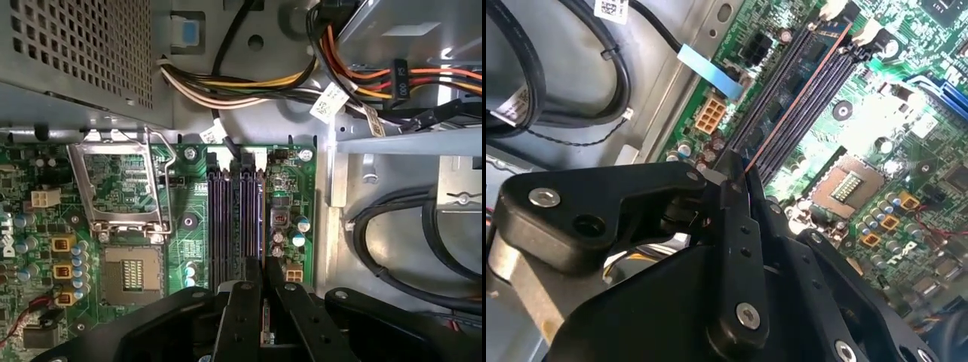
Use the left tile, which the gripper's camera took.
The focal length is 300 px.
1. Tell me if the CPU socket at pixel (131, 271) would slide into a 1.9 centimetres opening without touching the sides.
Nope
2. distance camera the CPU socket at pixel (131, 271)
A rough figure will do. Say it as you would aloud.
Nineteen centimetres
